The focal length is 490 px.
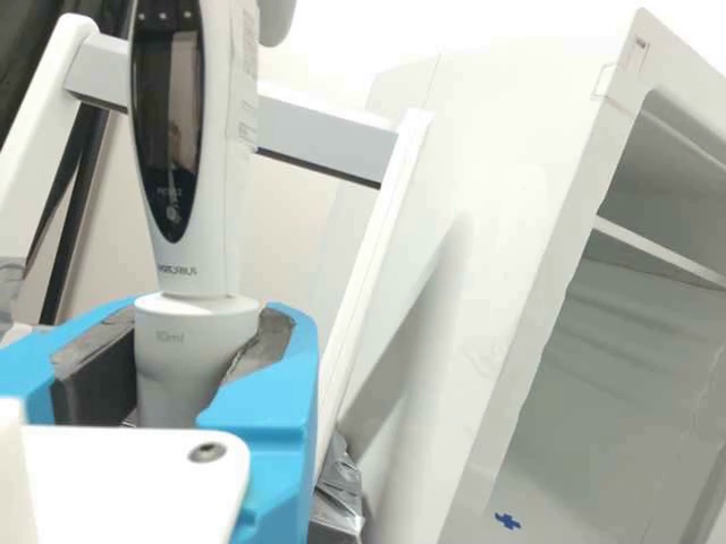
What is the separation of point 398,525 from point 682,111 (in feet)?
1.141

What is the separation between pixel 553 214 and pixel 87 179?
43.08 inches

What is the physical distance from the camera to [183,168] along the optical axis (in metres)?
0.100

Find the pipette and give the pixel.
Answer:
(220, 147)

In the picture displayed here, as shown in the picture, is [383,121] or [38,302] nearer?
[383,121]

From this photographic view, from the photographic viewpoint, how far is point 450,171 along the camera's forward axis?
1.366ft

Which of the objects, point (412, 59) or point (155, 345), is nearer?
point (155, 345)

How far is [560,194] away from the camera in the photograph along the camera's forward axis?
1.013 ft

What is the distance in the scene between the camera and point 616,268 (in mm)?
595

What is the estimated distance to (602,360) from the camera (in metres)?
0.580

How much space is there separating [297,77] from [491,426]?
3.266 feet

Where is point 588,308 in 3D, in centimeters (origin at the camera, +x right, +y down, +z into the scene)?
(27.2, 4.6, 61.5)

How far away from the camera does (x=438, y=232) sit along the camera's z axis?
1.349 ft

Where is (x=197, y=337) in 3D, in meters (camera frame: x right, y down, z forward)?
(-0.035, 0.014, 0.103)

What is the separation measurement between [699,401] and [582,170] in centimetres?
32.0

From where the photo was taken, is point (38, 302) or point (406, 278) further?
point (38, 302)

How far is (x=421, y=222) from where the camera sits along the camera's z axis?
43.7cm

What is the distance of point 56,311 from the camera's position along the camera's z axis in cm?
114.2
